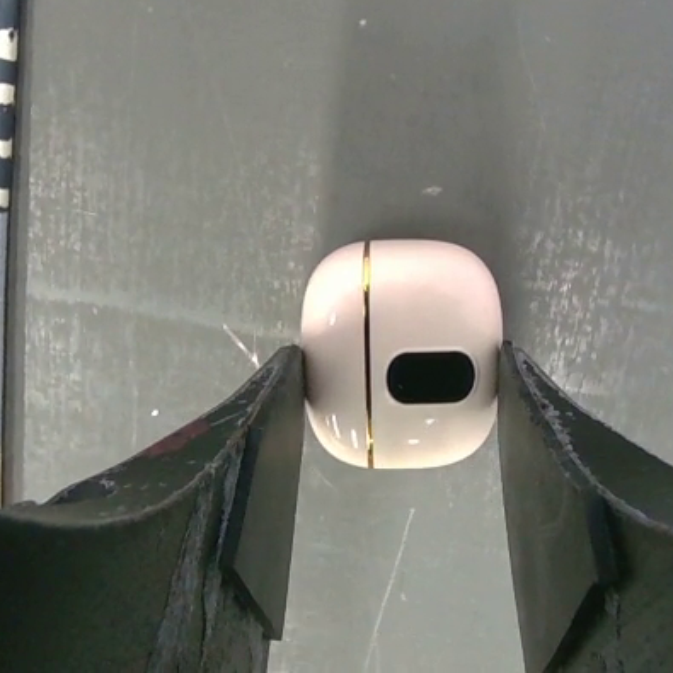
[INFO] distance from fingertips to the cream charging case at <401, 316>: 1.4cm
